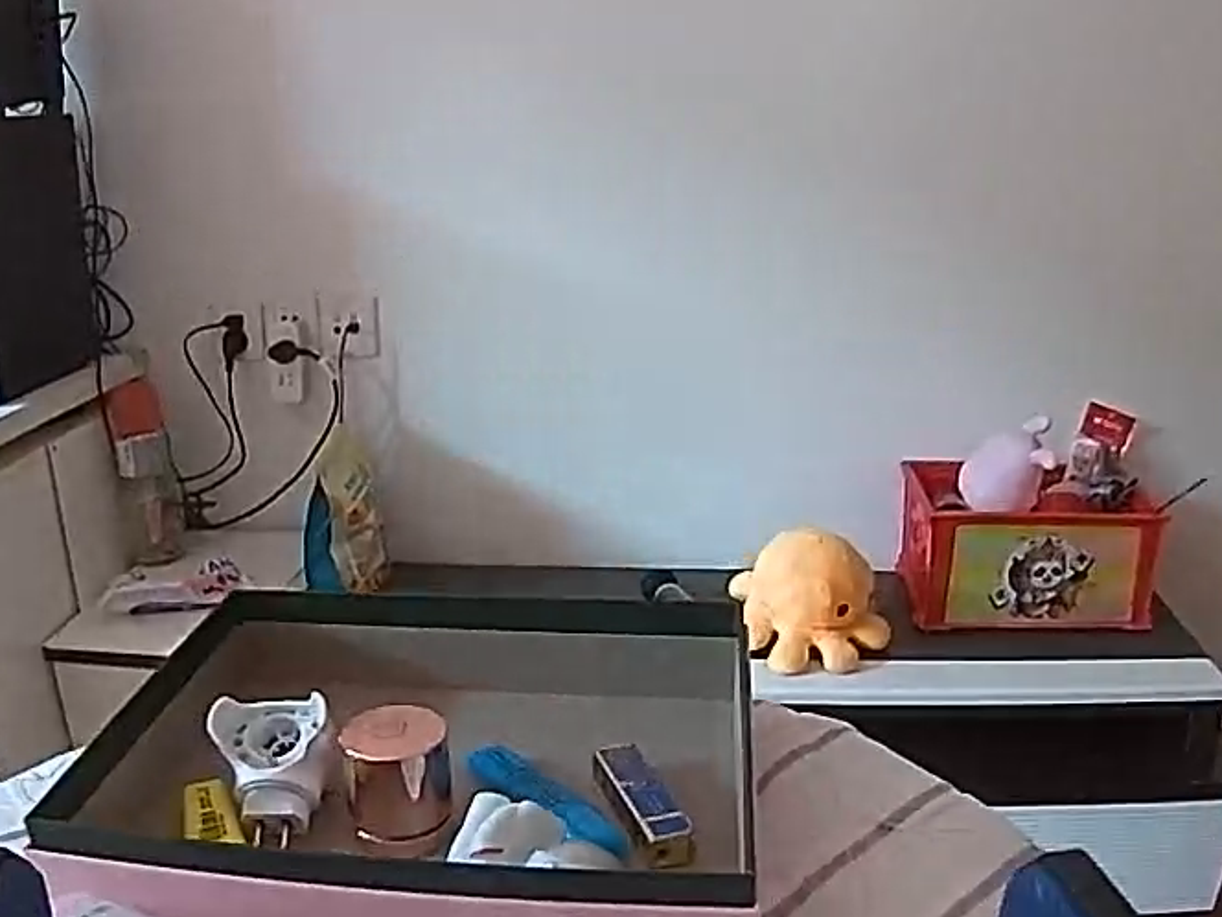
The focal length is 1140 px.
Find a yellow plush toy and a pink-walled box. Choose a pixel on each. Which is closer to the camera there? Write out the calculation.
Yellow plush toy: pixel (808, 595), depth ~ 127.5 cm
Pink-walled box: pixel (541, 678), depth ~ 59.7 cm
Depths: 59.7 < 127.5
Closer to the camera: pink-walled box
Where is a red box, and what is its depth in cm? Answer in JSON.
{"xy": [1053, 569], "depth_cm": 130.0}
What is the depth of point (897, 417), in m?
1.482
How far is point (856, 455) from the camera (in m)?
1.507
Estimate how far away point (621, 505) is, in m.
1.581
